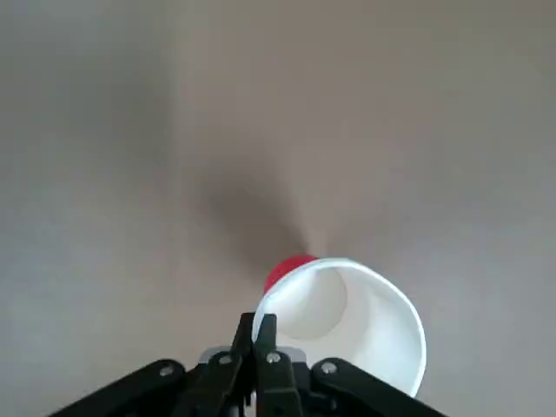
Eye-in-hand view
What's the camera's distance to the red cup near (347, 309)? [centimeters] 20.9 cm.
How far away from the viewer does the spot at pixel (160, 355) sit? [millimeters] 279 mm.
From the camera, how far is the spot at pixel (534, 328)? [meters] 0.262 m.
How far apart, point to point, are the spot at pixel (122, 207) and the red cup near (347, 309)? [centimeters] 19.2 cm.
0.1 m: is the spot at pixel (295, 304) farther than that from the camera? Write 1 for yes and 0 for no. 1
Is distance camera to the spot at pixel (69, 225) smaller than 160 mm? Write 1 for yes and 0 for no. 0
